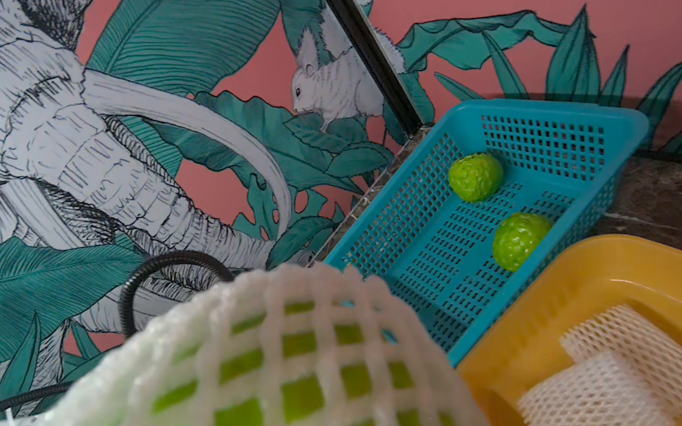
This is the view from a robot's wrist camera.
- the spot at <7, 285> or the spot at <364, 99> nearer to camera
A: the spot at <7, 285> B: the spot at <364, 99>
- A
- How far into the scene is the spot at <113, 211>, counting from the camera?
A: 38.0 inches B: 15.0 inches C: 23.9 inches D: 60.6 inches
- C
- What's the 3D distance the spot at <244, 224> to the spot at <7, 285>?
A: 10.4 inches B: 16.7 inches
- B
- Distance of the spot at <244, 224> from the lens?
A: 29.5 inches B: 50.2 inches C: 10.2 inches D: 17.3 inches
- A
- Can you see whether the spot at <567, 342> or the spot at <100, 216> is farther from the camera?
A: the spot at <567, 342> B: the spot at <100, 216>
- B
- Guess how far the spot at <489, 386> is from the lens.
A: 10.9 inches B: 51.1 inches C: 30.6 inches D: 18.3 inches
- D
